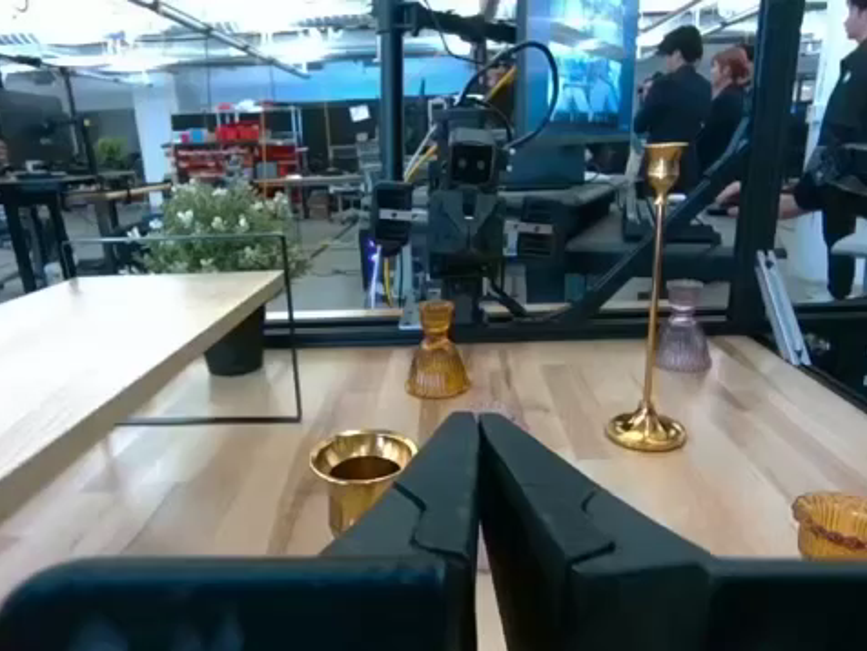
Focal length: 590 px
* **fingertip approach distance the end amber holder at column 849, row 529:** 11.1 cm
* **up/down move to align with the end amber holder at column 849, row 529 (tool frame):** 10.9 cm down
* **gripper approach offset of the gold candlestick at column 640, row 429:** 29.1 cm
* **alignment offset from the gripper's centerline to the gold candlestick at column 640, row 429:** 14.9 cm right; 16.0 cm down
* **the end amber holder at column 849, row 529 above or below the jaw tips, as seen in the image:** below
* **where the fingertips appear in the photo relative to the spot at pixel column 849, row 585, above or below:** above
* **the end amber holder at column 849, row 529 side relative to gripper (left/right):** right
